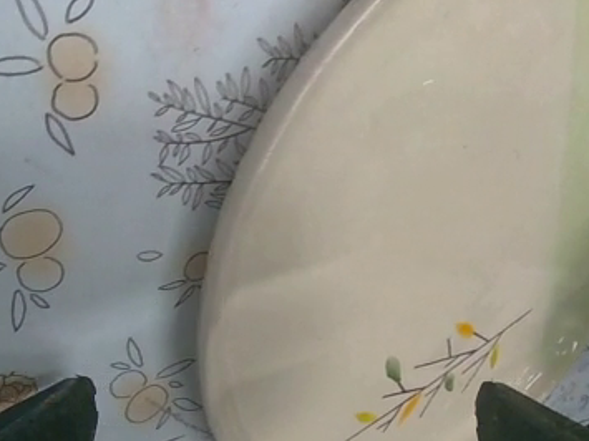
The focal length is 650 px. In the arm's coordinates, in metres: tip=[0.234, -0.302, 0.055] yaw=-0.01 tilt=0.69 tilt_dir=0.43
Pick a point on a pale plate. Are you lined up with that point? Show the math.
Pale plate: pixel (457, 178)
Going straight down, the gripper lands at: (218, 336)
Error right in the picture ≈ 0.082 m
Error up in the picture ≈ 0.024 m
Picture right, in the arm's axes = (cos(yaw), sin(yaw)) = (cos(-0.01), sin(-0.01)) = (1.000, -0.010)
Picture up, in the arm's axes = (-sin(yaw), cos(yaw)) = (0.010, 1.000)
Move = error right × picture right + error up × picture up = 0.082 × (1.000, -0.010) + 0.024 × (0.010, 1.000) = (0.082, 0.023) m
Target = tip + move = (0.234, -0.302) + (0.082, 0.023) = (0.316, -0.279) m
Distance to move = √(0.082² + 0.023²) = 0.085 m
Lined up (within 0.02 m)? 0.085 ≥ 0.02, so no
